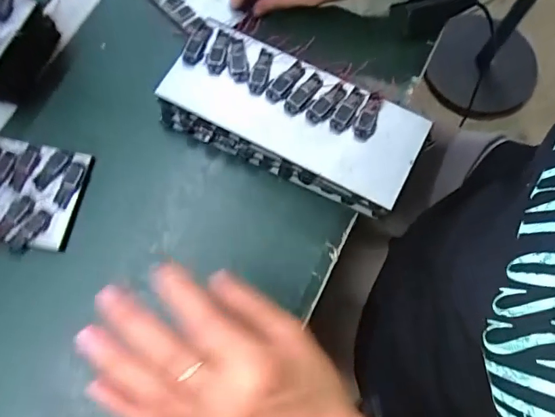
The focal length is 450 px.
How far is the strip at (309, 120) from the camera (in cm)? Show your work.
Opposite edges: (173, 64), (409, 173)
Actual span ≈ 20.9 cm
Span in the image = √((409 - 173)² + (173 - 64)²) = 260 px
Distance = focal length × actual span / span in the image = 450 × 20.9 / 260 = 36.2 cm
